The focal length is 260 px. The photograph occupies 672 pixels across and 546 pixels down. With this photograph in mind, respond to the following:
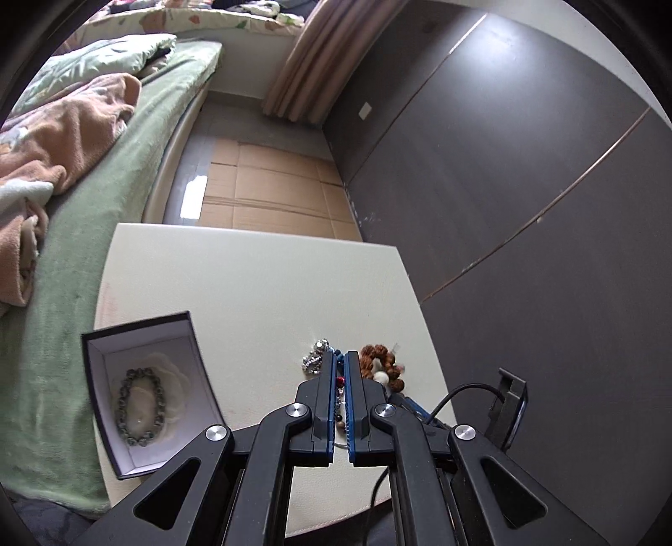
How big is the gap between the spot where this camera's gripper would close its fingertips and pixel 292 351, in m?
0.153

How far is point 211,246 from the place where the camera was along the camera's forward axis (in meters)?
0.282

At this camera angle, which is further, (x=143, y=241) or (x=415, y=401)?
(x=415, y=401)

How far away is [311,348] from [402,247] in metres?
0.717

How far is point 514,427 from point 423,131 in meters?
0.976

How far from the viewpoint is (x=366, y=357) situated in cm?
28.6

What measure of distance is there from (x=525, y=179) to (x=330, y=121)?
1.351 meters

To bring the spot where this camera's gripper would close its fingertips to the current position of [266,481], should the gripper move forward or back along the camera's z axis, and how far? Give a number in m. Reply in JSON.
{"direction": "back", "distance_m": 0.082}

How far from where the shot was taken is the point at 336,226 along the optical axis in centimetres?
108.6

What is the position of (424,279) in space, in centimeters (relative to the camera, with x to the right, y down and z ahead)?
(28.7, -4.2, 82.3)

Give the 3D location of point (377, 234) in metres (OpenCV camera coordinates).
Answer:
(0.162, -0.237, 1.039)

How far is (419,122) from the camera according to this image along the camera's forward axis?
0.809m

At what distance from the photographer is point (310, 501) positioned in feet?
0.633

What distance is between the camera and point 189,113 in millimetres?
650

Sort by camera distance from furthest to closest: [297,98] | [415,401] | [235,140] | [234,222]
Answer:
[297,98] → [235,140] → [234,222] → [415,401]

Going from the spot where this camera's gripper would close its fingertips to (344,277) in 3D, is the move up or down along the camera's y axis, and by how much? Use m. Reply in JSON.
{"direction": "up", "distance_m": 0.055}

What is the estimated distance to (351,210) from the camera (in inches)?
47.03

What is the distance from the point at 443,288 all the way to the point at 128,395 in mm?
791

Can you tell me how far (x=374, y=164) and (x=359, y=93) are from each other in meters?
0.557

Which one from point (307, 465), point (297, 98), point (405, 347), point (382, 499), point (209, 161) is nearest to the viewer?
point (307, 465)

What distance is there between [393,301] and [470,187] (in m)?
0.532

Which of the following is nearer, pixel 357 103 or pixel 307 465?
pixel 307 465

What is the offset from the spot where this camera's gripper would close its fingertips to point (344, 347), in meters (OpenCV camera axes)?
(0.008, 0.031, 0.174)

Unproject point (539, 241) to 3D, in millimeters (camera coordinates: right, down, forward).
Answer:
(493, -124, 483)

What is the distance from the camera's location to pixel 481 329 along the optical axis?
63.1 centimetres

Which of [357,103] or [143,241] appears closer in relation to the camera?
[143,241]

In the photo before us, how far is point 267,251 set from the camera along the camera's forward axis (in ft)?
1.047
